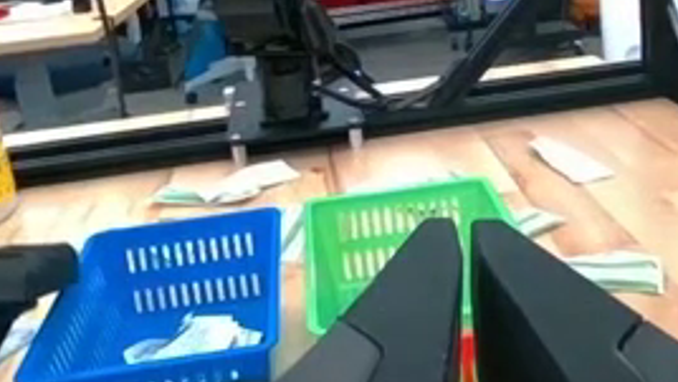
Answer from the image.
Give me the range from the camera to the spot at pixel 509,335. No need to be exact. 8 cm
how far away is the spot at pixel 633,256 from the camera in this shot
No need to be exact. 49 cm
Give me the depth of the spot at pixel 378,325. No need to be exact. 8 cm
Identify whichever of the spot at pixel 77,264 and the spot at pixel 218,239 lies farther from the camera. the spot at pixel 218,239
